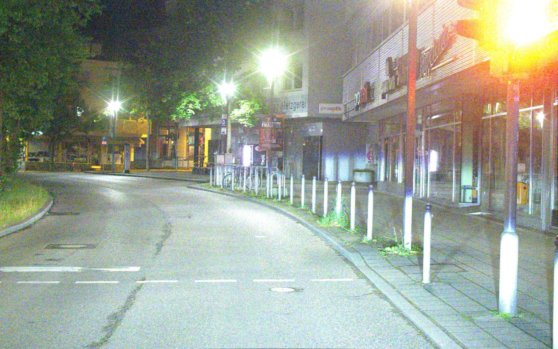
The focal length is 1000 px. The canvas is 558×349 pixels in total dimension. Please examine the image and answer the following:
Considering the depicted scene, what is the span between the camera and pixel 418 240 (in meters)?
16.6

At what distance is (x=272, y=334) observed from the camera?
28.3 feet

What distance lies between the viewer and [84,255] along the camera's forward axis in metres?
15.1

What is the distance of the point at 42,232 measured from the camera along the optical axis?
771 inches

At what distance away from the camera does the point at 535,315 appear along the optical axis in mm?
9219

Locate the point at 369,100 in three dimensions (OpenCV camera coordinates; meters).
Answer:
(3.24, -2.47, 35.08)

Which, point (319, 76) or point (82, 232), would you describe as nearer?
point (82, 232)

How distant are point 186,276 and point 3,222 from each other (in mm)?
8841

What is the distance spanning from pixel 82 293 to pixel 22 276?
1781mm

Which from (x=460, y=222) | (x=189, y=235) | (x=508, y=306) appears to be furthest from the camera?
(x=460, y=222)

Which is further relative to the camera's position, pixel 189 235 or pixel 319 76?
pixel 319 76

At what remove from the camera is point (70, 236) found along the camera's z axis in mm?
18488

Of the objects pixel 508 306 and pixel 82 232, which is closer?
pixel 508 306

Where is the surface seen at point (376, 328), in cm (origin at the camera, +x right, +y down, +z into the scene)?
(89, 140, 889)

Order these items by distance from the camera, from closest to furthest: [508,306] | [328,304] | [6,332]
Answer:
[6,332], [508,306], [328,304]

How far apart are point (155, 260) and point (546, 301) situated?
629 cm

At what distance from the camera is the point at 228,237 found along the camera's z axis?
18.3 meters

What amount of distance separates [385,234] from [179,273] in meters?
5.86

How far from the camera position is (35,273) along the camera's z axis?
12.9 metres

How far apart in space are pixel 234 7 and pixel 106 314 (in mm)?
40607

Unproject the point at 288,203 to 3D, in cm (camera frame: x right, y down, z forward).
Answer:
(32, 93, 2826)

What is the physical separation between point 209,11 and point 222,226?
101 ft

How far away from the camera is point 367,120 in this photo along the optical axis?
42445 mm
